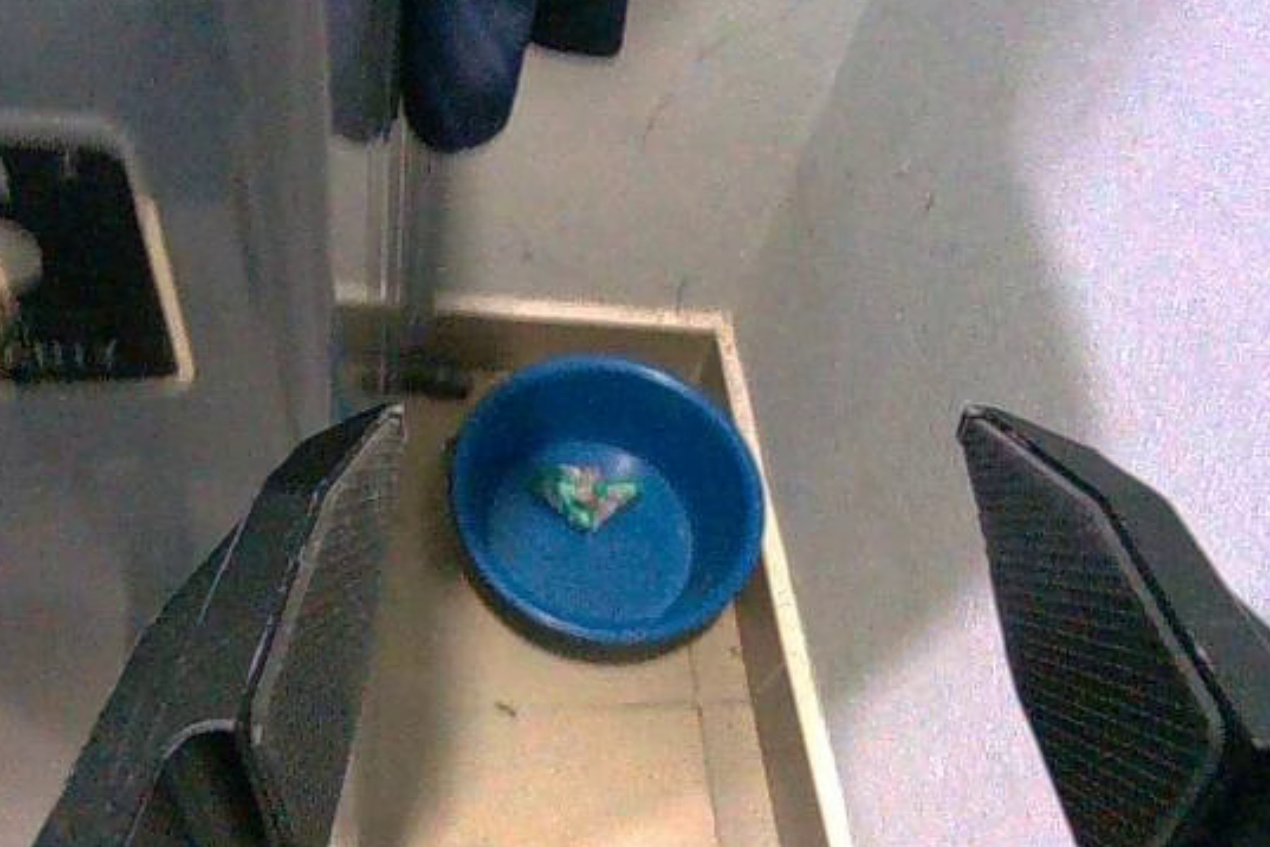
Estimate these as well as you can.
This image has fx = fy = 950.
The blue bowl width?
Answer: 257 mm
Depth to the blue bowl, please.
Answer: 844 mm
